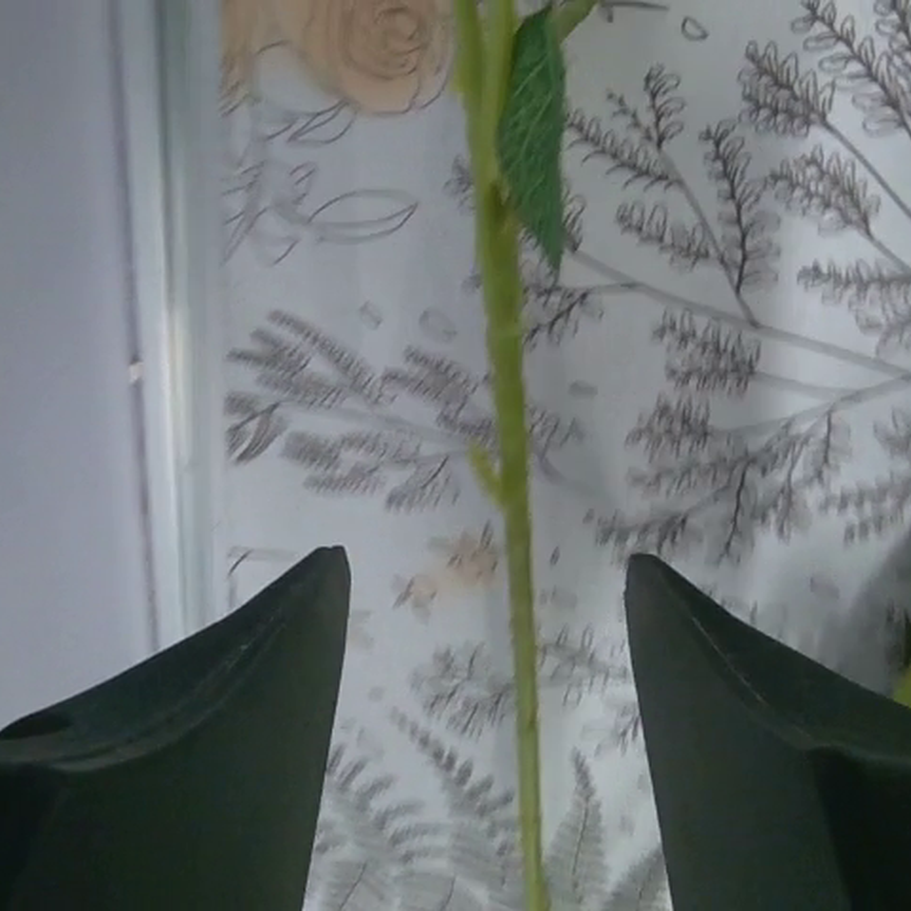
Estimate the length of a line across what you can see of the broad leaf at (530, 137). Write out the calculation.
Real size ≈ 1.1 cm
Edges: (498, 137), (562, 138)
Size in the image = sqrt((562 - 498)^2 + (138 - 137)^2) = 64 px
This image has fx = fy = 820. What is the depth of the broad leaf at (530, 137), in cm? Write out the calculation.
Depth = focal length * real size / size in the image = 820 * 1.1 / 64 = 14.1 cm
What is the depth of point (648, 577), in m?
0.131
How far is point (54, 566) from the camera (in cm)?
19.3
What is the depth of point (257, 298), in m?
0.156
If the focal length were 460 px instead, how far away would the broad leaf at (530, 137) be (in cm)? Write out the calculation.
Depth = focal length * real size / size in the image = 460 * 1.1 / 64 = 7.9 cm
